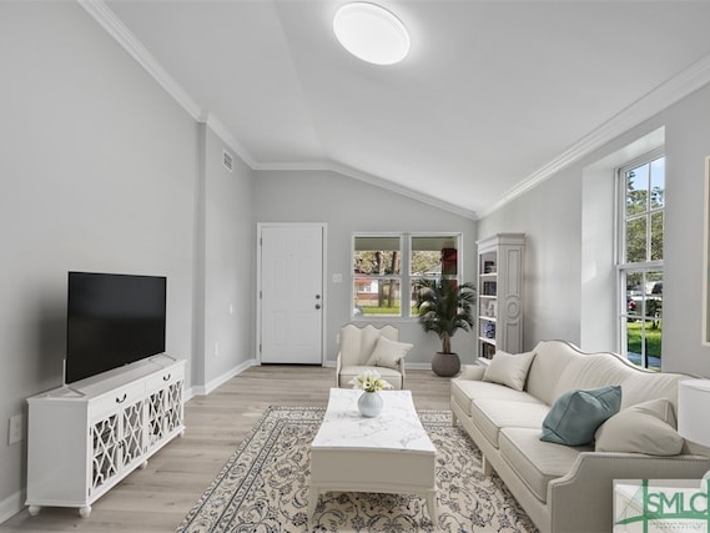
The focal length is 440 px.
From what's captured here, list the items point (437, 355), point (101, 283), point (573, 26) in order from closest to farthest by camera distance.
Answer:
point (573, 26) < point (101, 283) < point (437, 355)

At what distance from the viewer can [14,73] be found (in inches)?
90.1

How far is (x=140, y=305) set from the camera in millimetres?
3148

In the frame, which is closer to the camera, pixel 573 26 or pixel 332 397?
pixel 573 26

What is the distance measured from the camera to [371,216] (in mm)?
6659

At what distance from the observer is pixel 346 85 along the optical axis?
3702 millimetres

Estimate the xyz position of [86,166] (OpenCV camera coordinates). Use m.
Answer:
(-1.80, -0.67, 2.91)

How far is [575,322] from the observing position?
3599 millimetres

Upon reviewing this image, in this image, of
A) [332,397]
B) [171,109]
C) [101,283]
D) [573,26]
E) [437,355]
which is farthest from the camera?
[437,355]

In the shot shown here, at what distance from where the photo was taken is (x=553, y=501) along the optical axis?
1931 millimetres

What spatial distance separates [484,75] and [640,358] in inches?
88.6

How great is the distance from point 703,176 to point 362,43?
211cm

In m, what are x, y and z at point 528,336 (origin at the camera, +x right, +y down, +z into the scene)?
(1.79, 0.72, 4.61)

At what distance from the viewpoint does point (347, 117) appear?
4421mm

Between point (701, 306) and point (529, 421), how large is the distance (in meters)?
1.13

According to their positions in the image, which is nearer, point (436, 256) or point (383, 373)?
point (383, 373)

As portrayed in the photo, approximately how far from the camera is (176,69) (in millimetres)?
3848

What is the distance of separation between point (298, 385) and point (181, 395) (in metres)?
2.10

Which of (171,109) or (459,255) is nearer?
(171,109)

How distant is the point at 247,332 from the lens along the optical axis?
648 cm

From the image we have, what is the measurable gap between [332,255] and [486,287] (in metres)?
2.33

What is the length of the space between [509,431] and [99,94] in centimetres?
350

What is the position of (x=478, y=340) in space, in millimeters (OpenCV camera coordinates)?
(1596, 954, 5766)
